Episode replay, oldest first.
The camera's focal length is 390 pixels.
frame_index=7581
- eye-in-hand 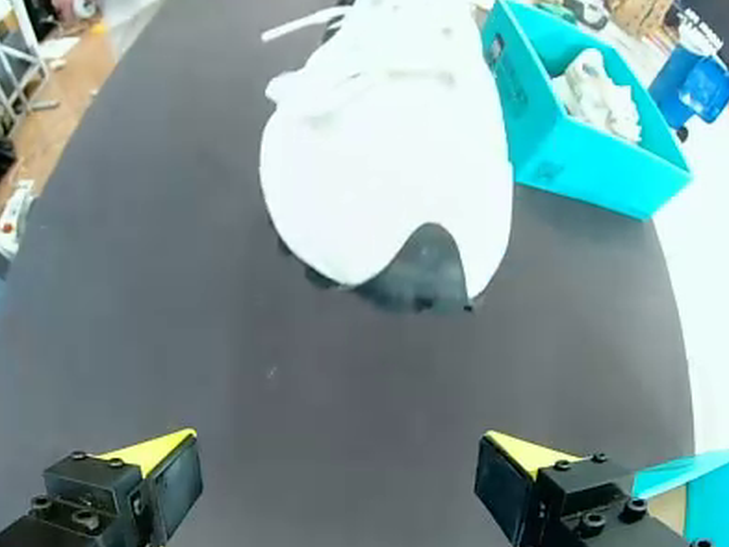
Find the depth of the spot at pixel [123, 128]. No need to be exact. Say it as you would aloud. Eighteen inches.
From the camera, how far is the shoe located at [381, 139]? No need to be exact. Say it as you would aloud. Five inches.
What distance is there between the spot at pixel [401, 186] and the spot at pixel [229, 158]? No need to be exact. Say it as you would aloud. Sixteen inches.
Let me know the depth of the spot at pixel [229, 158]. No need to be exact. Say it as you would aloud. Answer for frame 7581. Eighteen inches.
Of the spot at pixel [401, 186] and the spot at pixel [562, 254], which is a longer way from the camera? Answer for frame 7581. The spot at pixel [562, 254].
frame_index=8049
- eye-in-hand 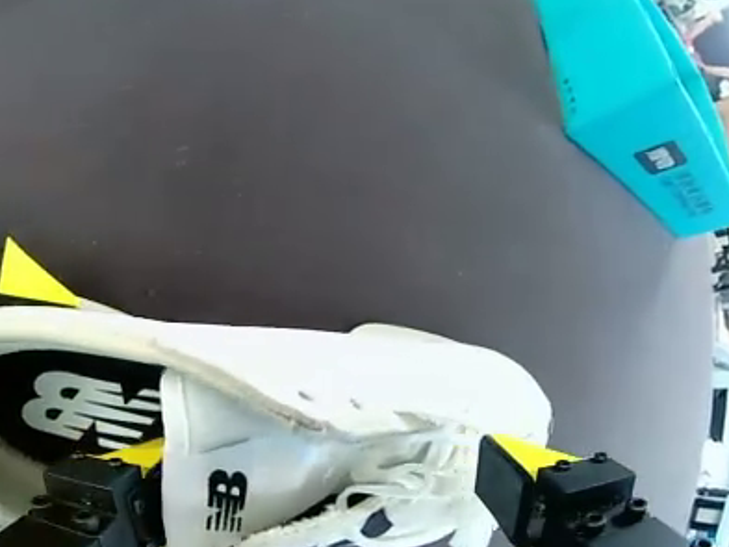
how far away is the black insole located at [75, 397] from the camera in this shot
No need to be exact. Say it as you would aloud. Four inches.
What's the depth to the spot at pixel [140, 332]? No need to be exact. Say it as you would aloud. Three inches.
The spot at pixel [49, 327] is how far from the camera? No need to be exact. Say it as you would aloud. Three inches.
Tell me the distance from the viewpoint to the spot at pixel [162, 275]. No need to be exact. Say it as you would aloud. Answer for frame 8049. Six inches.
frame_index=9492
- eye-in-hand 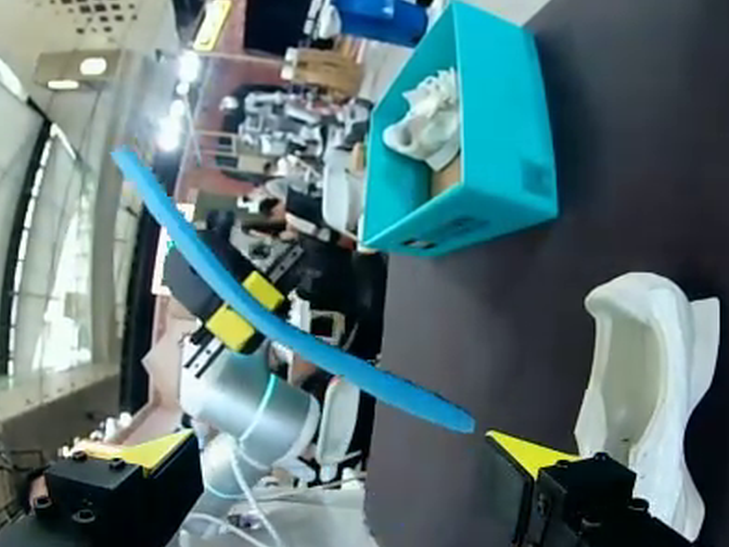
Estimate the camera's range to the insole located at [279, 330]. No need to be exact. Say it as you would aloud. Seven inches.
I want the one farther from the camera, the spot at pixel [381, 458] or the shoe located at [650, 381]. The spot at pixel [381, 458].
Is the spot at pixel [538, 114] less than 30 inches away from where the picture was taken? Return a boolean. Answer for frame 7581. True
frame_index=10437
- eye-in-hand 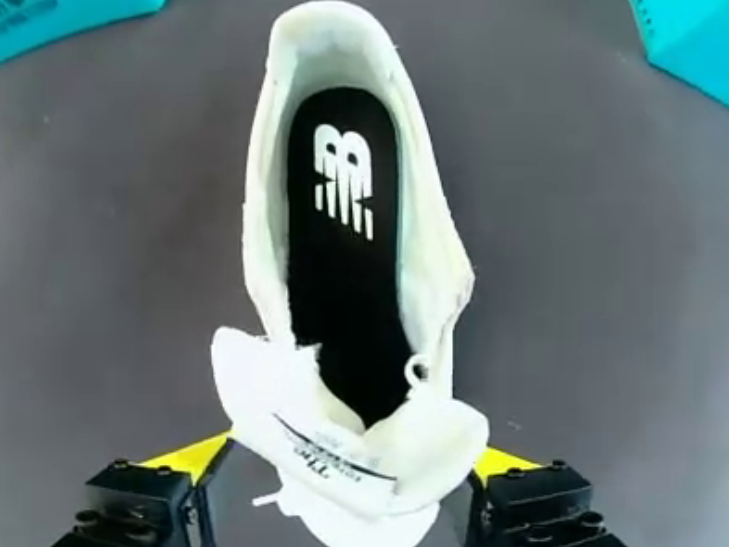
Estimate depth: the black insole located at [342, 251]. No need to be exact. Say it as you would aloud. Eight inches.
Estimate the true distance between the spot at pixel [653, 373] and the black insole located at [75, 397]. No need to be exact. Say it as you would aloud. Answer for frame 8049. Twenty-two inches.
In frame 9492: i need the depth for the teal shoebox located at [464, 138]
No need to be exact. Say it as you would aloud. Sixteen inches.
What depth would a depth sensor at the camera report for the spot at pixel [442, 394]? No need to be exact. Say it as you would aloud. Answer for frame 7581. Fifteen inches.
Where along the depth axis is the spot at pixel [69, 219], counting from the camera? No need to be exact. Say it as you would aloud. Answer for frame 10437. Nine inches.
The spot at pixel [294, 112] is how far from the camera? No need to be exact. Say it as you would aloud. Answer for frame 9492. One hundred sixty-four inches.
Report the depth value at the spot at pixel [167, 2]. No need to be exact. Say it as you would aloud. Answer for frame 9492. One hundred eighty-five inches.
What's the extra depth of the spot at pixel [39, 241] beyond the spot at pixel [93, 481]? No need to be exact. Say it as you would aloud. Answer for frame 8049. Three inches.
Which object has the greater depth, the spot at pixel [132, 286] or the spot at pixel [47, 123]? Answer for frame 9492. The spot at pixel [132, 286].
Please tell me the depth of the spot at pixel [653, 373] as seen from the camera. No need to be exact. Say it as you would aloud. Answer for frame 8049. Fifteen inches.
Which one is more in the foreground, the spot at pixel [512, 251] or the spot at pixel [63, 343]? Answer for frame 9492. The spot at pixel [512, 251].
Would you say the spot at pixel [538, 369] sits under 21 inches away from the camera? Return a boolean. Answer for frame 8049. True
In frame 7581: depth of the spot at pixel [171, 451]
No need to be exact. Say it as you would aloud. Three inches.
